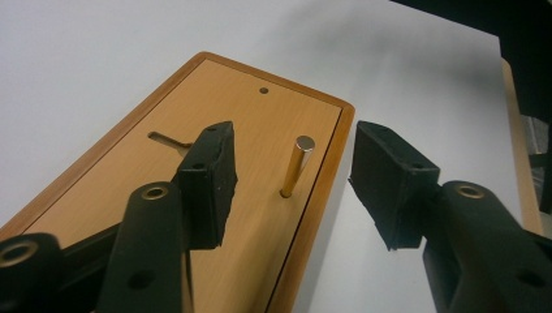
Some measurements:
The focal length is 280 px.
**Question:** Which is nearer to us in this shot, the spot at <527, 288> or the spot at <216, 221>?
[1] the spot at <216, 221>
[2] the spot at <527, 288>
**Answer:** [2] the spot at <527, 288>

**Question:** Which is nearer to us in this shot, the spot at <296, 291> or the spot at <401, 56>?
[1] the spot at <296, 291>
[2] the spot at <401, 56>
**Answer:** [1] the spot at <296, 291>

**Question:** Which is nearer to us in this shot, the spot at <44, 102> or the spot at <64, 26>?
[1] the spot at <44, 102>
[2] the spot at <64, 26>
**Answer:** [1] the spot at <44, 102>

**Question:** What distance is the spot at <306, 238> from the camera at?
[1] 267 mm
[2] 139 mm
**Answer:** [2] 139 mm

